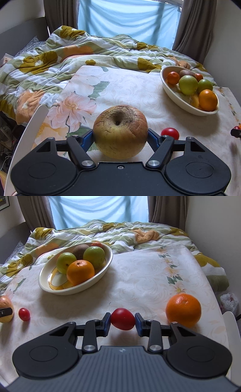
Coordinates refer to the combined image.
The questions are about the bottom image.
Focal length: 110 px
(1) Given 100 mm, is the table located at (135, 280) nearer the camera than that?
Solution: no
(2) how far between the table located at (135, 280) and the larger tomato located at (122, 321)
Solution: 123 mm
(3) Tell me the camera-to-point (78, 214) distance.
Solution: 1177 mm
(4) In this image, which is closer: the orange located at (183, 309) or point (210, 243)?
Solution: the orange located at (183, 309)
